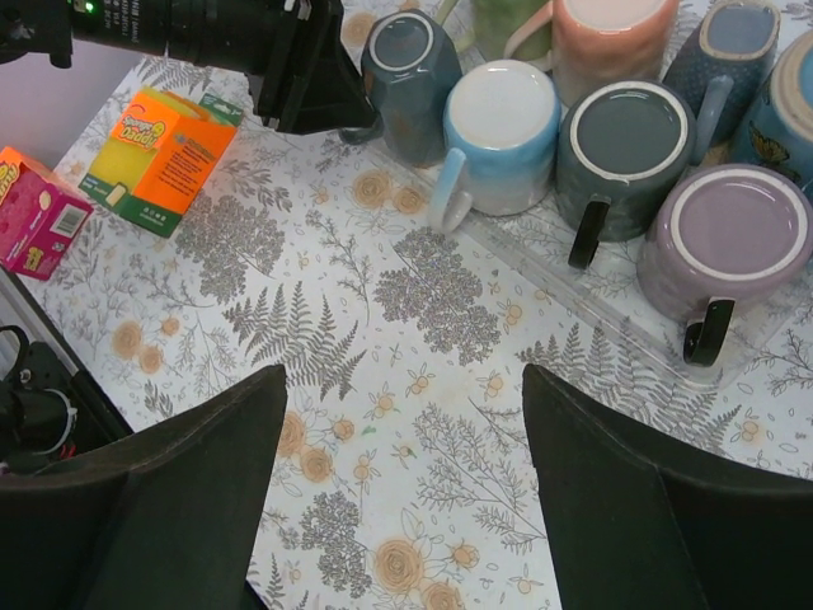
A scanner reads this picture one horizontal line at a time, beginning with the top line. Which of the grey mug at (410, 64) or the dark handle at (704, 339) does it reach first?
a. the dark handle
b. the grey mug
b. the grey mug

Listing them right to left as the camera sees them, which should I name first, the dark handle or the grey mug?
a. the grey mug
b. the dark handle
b. the dark handle

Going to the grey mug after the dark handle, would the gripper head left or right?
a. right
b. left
b. left

